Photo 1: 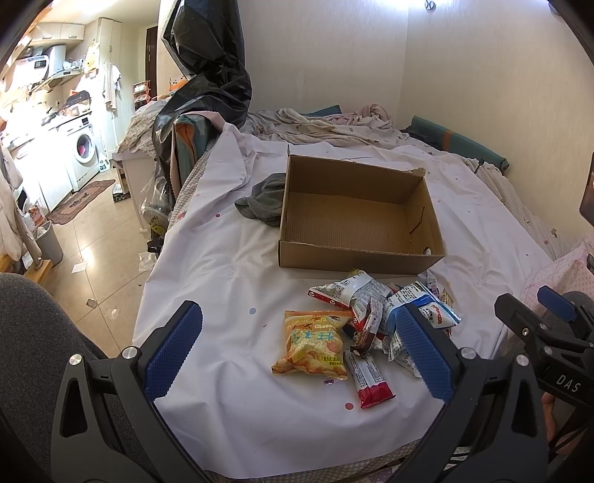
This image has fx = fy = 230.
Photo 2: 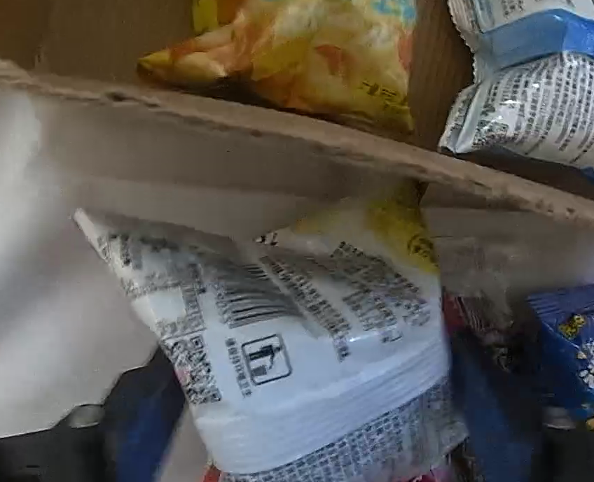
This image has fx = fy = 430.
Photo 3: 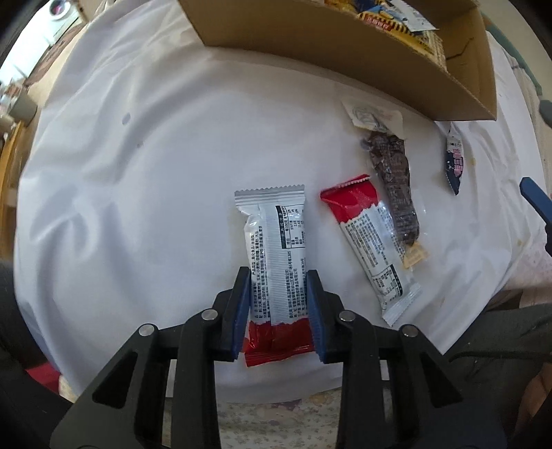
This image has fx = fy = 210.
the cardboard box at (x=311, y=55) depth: 0.15 metres
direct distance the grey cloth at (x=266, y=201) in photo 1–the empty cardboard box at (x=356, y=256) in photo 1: 0.26 metres
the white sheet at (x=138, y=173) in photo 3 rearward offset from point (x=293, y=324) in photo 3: 0.03 metres
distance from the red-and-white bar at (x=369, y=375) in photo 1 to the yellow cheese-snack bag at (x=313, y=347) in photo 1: 0.08 metres
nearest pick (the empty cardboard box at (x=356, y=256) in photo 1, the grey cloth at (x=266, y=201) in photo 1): the empty cardboard box
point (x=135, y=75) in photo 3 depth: 0.13 metres
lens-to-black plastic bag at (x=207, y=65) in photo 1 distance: 0.85 metres
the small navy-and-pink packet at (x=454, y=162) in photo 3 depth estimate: 0.15 metres
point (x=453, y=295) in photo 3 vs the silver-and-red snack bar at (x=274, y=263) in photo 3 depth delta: 0.04 metres
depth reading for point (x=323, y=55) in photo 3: 0.14 metres
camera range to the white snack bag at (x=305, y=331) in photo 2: 0.08 metres
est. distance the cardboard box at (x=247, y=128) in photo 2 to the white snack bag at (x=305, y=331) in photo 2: 0.04 metres
